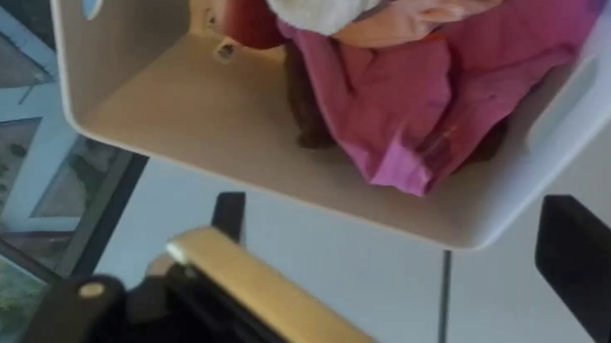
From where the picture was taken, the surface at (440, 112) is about 462mm away.
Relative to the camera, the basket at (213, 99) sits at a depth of 548mm.
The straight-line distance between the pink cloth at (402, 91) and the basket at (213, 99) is 178mm.
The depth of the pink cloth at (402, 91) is 470mm.
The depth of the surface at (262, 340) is 91mm.
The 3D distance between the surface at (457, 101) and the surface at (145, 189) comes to 851mm.
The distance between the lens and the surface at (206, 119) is 531mm.
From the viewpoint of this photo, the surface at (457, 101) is 465mm away.
